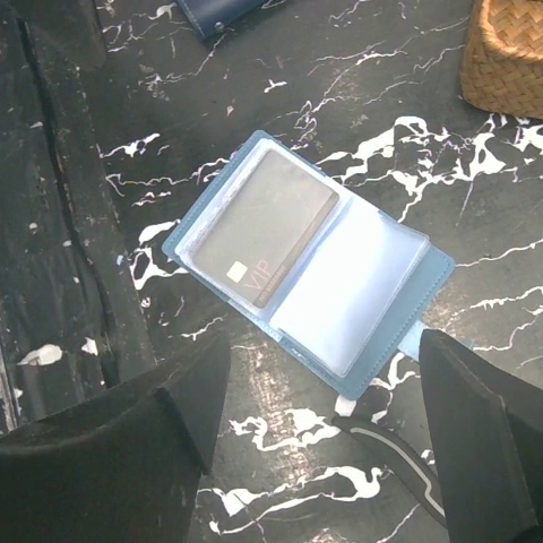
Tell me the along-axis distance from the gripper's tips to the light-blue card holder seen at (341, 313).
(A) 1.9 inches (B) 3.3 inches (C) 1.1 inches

(B) 3.3 inches

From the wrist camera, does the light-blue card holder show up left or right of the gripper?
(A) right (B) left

(A) right

